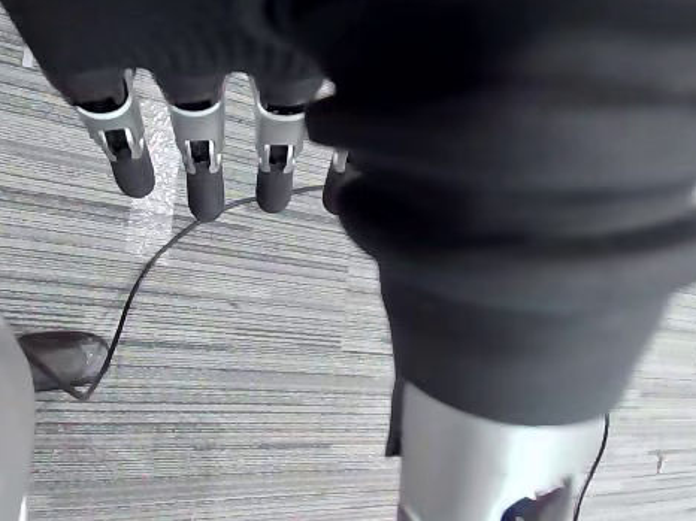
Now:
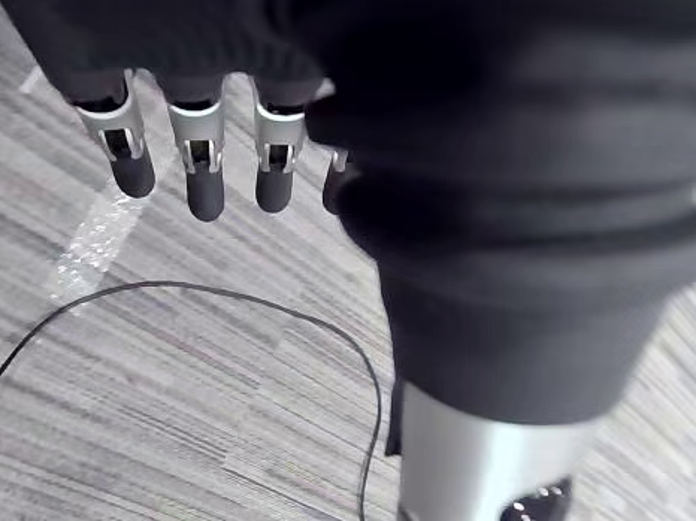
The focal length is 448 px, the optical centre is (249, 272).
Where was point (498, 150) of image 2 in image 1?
on the gripper
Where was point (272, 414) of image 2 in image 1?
[370, 290]
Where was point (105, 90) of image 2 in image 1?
on the gripper
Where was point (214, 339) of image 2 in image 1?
[294, 242]
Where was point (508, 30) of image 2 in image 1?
on the gripper
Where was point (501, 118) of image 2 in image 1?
on the gripper
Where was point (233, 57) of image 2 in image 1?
on the gripper
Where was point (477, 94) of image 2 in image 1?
on the gripper
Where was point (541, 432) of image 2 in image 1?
on the gripper
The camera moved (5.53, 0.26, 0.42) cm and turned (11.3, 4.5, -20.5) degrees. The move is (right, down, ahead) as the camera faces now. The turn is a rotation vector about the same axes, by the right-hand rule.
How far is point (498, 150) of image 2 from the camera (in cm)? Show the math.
Same point in image 1: it moves with the camera, so can't triangulate
Depth ≈ 5.3 cm
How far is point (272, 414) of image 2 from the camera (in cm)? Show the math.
Same point in image 1: (370, 290)
Lens distortion: small
Without the rotation = (370, 290) rotated by (-11.3, -4.5, 20.5) degrees = (307, 414)
Parallax in x = 307 - 272 = 35 px
Pixels from centre = 307 - 249 = 58 px
Depth = (focal length × move right - pixels from centre × move ahead) / parallax = (448 × 5.53 - 58 × 0.42) / 35 = (2477.44 - 24.36) / 35 = 2453.08 / 35 = 70.1 cm
